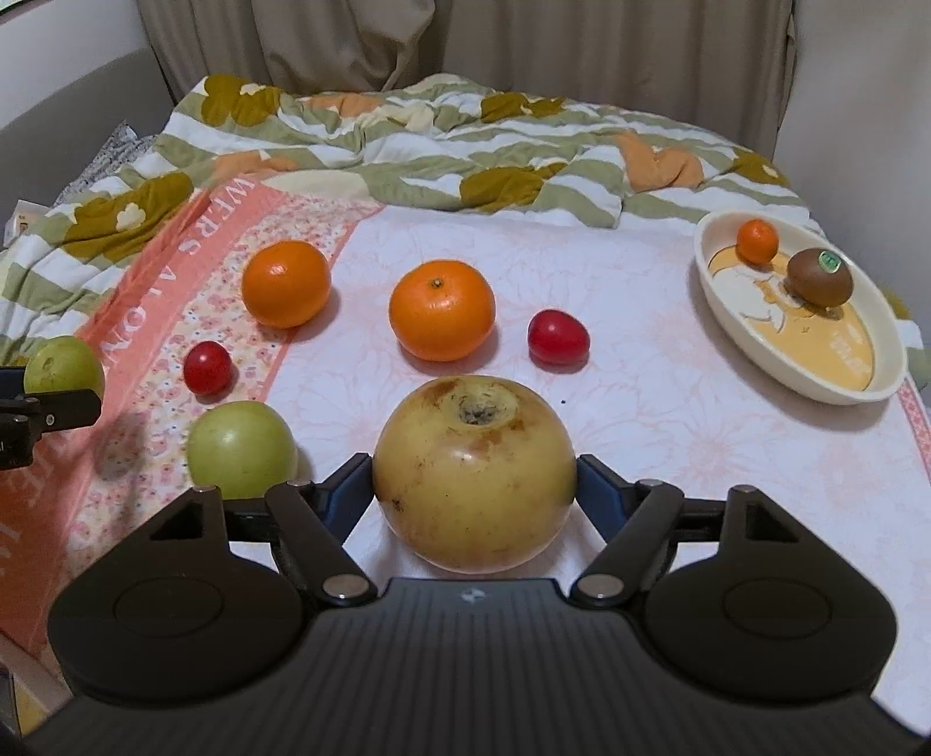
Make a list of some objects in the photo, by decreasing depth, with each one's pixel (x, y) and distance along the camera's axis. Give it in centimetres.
1. beige curtain: [725, 67], 97.3 cm
2. green striped floral blanket: [442, 142], 84.6 cm
3. brown kiwi fruit: [820, 277], 24.3 cm
4. red cherry tomato: [555, 337], 22.8 cm
5. red cherry tomato: [208, 367], 21.8 cm

